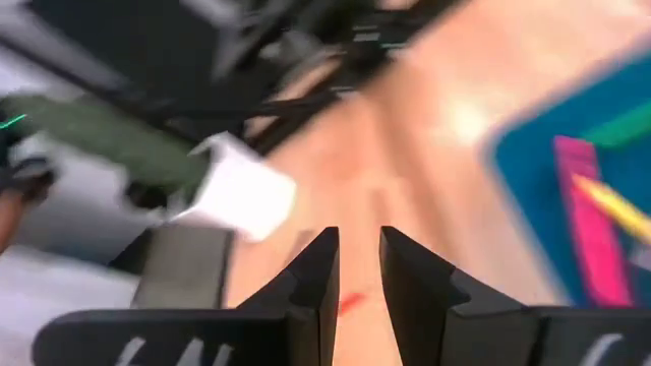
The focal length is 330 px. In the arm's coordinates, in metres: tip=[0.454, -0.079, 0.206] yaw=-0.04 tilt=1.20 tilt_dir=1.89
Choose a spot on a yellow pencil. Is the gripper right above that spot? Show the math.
Yellow pencil: at (611, 202)
Spot straight below the gripper: (551, 353)
Error right in the image ≈ 0.077 m
Error up in the image ≈ 0.084 m
Image right, in the arm's axes = (cos(yaw), sin(yaw)) = (cos(-0.04), sin(-0.04)) = (0.999, -0.040)
Image up, in the arm's axes = (-sin(yaw), cos(yaw)) = (0.040, 0.999)
Move = error right × image right + error up × image up = 0.077 × (0.999, -0.040) + 0.084 × (0.040, 0.999) = (0.080, 0.081) m
New position = tip + move = (0.454, -0.079) + (0.080, 0.081) = (0.534, 0.002) m
Length of the move = √(0.080² + 0.081²) = 0.114 m
Lined up (within 0.02 m)? 0.114 ≥ 0.02, so no
